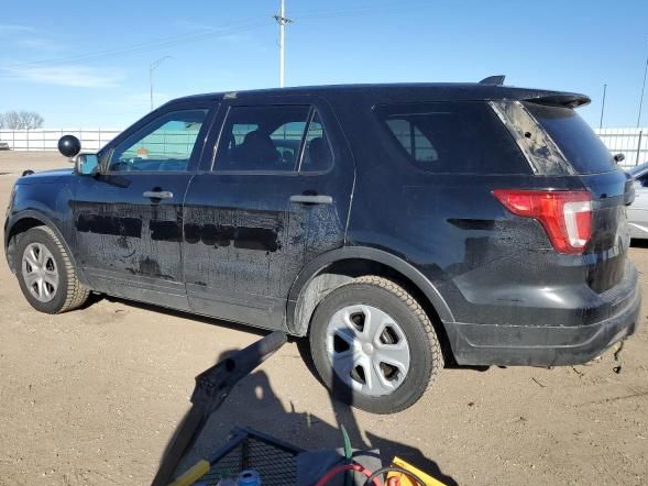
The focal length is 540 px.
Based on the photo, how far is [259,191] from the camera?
3.39m

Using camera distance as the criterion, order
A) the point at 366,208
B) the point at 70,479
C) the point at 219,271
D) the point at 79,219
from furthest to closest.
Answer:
the point at 79,219 → the point at 219,271 → the point at 366,208 → the point at 70,479

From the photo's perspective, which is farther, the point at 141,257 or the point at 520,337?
the point at 141,257

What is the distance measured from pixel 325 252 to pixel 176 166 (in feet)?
4.70

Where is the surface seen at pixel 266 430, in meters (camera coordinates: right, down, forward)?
(-0.31, 1.02, 2.91)

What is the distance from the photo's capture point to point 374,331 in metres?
3.07

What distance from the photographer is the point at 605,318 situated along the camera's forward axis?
2.76 m

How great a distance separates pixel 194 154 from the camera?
12.4 ft

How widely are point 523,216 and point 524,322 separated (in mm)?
543

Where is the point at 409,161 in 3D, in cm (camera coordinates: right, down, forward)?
(48, -46, 300)

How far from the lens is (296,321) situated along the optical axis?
336cm

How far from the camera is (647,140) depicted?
22.6 metres

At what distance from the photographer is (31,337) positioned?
4174 mm

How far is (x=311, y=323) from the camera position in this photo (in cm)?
332

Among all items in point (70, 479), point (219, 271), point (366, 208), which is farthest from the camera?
point (219, 271)

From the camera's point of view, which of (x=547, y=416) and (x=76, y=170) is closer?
(x=547, y=416)

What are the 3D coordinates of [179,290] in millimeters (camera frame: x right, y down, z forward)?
(-1025, 340, 3813)

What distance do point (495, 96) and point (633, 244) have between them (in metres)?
6.70

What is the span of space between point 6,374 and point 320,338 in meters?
2.11

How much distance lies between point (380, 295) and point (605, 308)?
115 cm

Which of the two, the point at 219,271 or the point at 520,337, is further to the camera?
the point at 219,271

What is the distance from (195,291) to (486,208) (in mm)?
2062

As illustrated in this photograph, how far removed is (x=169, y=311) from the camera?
4.86 meters
